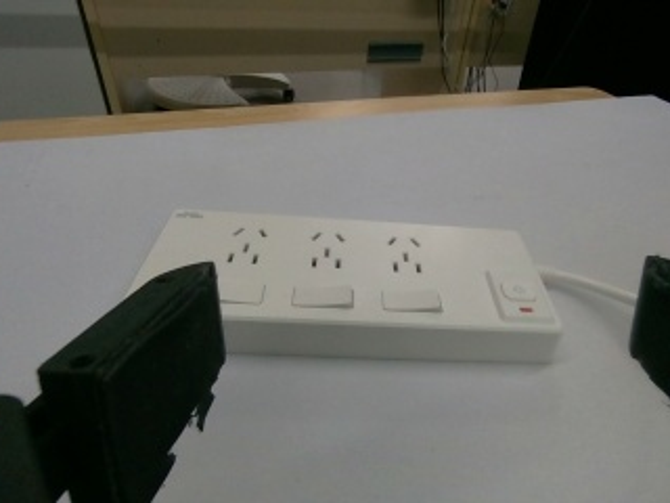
Measured from the camera, the surface at 189,26 is 131.5 cm away.
The 3D distance between the surface at 189,26 and the surface at 633,139 comes to 122.5 cm.
As far as I can tell, the surface at 633,139 is 48.2 cm from the camera.
From the surface at 340,319 to the surface at 449,413 it is 6.7 cm.
In the depth comparison of the surface at 340,319 and the surface at 34,231, the closer one is the surface at 340,319.
The actual distance between the surface at 34,231 and the surface at 486,263 is close to 27.5 cm.
Between the surface at 486,263 and the surface at 449,413, the object deeper in the scene is the surface at 486,263.
